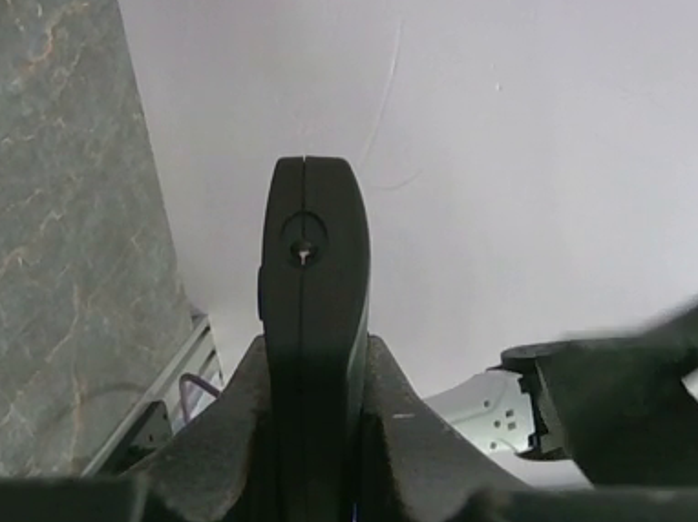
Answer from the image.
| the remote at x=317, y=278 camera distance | 8.6 cm. |
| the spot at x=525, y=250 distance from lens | 80.7 cm. |
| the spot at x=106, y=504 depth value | 3.8 cm. |
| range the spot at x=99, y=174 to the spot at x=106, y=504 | 60.1 cm. |
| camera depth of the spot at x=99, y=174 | 59.9 cm. |
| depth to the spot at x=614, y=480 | 25.7 cm. |
